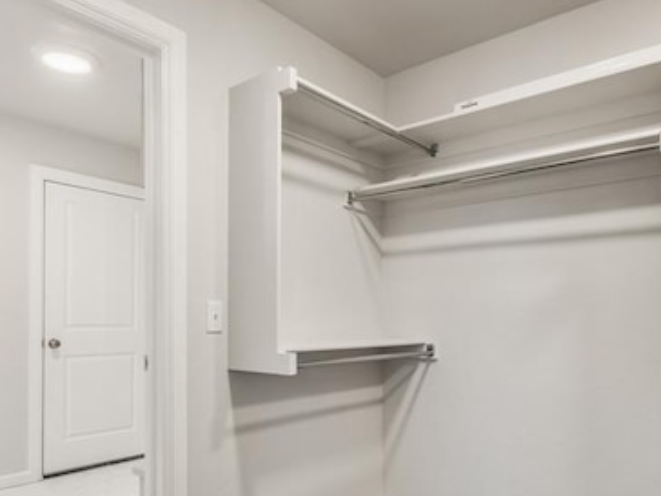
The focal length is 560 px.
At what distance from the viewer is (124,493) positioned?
3360 mm

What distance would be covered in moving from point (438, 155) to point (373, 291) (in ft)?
2.49

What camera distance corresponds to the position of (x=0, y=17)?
258 centimetres

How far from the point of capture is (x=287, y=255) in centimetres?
248

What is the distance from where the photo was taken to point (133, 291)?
428 centimetres

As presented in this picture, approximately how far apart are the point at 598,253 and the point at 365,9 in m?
1.43

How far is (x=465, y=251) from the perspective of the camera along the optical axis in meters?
2.67

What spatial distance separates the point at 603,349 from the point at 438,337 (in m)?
0.76

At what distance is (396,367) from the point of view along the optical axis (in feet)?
9.46

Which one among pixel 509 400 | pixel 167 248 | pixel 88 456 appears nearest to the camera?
pixel 167 248

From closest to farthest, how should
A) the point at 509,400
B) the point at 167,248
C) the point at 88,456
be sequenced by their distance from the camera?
the point at 167,248 → the point at 509,400 → the point at 88,456

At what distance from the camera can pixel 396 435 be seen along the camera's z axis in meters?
2.84

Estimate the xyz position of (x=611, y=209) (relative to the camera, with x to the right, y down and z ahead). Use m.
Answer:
(1.14, -0.15, 2.28)

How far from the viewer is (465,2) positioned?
2.44 meters

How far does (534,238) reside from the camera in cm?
246

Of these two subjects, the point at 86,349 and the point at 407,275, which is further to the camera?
the point at 86,349

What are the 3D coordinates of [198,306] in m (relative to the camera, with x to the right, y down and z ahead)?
(-0.49, 0.22, 2.08)

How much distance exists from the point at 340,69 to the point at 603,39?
118 centimetres

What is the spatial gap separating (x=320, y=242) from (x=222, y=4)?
1.06 meters

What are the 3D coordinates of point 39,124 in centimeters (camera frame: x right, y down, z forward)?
(-197, -82, 387)

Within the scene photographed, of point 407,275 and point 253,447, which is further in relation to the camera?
point 407,275

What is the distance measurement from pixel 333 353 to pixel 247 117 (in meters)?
1.05

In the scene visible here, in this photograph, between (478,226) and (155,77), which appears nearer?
(155,77)
